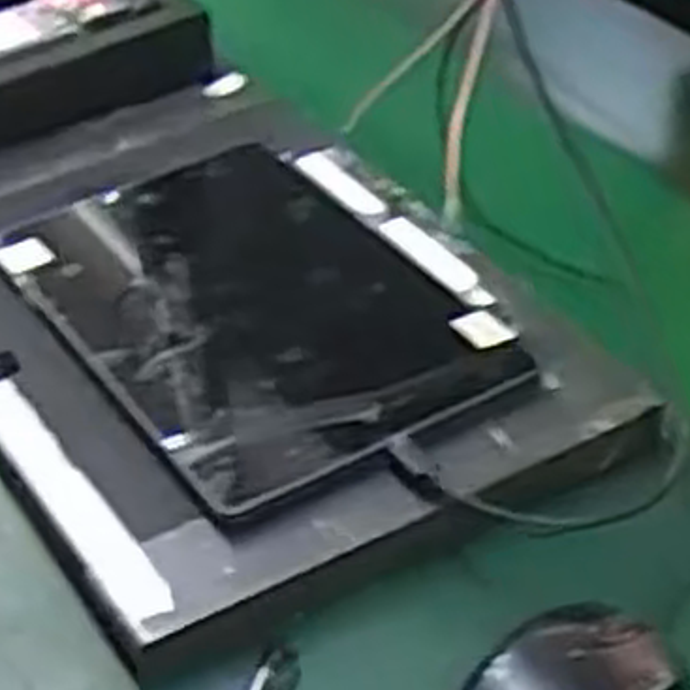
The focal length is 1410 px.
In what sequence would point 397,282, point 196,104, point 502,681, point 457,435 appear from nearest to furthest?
point 502,681 < point 457,435 < point 397,282 < point 196,104

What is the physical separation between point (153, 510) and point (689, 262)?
32.9cm

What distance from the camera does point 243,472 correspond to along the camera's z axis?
0.580m

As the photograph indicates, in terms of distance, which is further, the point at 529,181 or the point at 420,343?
the point at 529,181

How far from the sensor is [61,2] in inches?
33.18

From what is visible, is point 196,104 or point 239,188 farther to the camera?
point 196,104

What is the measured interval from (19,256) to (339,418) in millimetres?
200

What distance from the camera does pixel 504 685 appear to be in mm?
511

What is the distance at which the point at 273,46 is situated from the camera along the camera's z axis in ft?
4.154

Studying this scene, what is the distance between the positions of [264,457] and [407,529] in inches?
2.63

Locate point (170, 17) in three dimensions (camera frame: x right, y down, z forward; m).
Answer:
(-0.104, -0.193, 0.838)

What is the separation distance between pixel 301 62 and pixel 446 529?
0.775 metres

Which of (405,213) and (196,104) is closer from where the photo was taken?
(405,213)

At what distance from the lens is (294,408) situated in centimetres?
60.7

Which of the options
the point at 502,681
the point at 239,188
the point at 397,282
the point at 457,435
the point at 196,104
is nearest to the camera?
the point at 502,681

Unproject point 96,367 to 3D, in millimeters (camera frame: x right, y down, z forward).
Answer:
(-112, 10, 630)

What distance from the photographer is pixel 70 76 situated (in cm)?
82.7

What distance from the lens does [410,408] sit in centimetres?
60.1

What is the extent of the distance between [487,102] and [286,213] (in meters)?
0.119

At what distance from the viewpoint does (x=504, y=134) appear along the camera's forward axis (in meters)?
0.744

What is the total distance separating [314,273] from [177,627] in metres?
0.205

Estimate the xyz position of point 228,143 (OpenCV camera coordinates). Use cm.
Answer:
(-6.5, -11.2, 78.7)

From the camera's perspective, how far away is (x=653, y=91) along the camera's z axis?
939mm
